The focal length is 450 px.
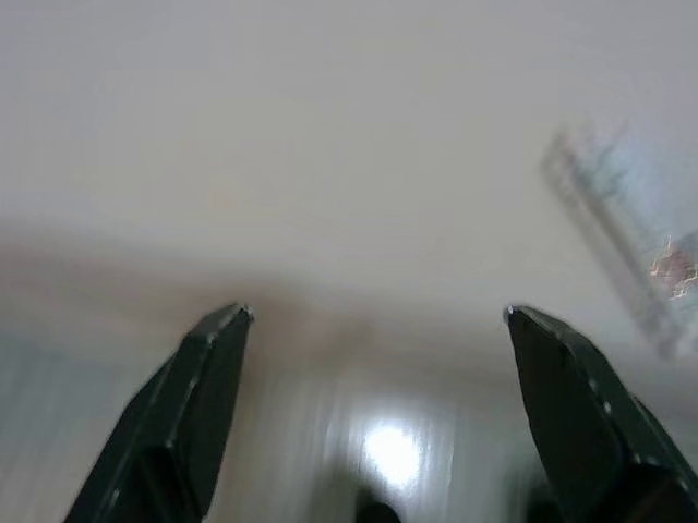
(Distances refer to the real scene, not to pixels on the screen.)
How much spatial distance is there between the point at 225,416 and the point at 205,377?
1.6cm

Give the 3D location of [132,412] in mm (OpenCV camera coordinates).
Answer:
(-35, 25, 69)

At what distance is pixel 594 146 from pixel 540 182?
43 mm

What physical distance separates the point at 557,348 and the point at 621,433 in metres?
0.021

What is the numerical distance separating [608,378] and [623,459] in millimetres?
14

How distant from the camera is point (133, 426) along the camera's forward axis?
67 millimetres

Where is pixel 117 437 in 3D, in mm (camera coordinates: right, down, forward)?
(-36, 27, 66)

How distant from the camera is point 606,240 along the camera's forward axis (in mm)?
277

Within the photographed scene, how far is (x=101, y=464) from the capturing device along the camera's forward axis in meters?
0.063

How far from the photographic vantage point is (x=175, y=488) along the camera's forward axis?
0.071 metres

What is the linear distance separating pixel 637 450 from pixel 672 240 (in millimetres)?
256

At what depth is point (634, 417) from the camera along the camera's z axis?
0.227ft

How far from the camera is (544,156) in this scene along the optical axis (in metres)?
0.291

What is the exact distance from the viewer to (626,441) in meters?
0.066

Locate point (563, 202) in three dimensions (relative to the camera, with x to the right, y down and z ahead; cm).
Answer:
(13.4, -3.5, 28.3)

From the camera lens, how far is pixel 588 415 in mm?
74

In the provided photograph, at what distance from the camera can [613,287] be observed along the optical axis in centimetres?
27.2

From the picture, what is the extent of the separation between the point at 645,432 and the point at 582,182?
0.834ft
